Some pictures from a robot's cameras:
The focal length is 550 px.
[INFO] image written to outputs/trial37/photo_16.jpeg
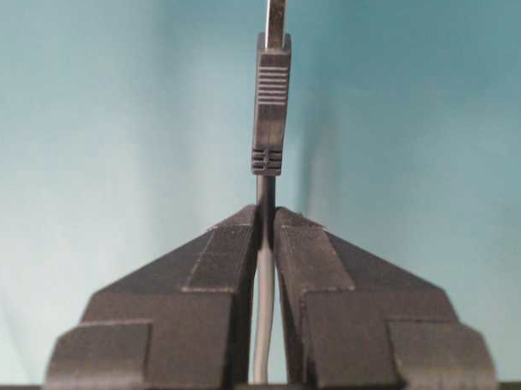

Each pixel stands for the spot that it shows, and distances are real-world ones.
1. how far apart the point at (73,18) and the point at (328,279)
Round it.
That's roughly 13 cm.
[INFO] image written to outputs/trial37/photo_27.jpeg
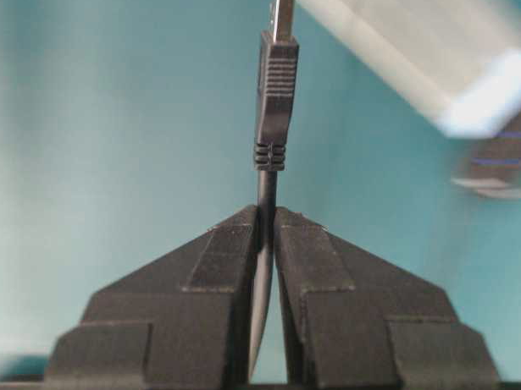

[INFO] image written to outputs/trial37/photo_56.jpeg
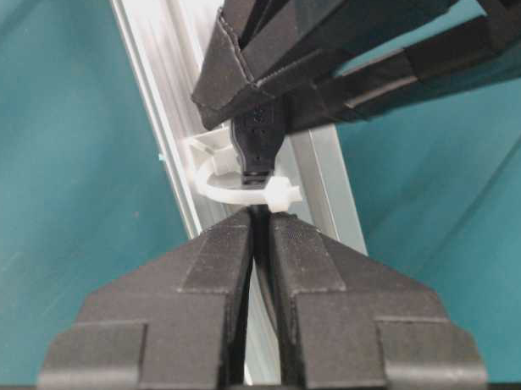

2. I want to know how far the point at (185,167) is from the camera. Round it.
18 cm.
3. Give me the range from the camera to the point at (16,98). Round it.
Approximately 19 cm.
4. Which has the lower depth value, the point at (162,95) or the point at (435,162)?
I'd say the point at (162,95).
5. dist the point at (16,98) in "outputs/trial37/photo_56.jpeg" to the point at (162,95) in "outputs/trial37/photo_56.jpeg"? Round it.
About 5 cm.
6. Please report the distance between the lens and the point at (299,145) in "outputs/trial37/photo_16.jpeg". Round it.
Depth: 19 cm.
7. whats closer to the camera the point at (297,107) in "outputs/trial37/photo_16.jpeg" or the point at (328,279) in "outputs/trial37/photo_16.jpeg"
Should be the point at (328,279) in "outputs/trial37/photo_16.jpeg".
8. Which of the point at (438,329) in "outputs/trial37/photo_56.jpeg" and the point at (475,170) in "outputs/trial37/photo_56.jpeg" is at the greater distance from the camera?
I think the point at (475,170) in "outputs/trial37/photo_56.jpeg".
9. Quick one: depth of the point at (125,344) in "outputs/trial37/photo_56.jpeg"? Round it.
7 cm, roughly.
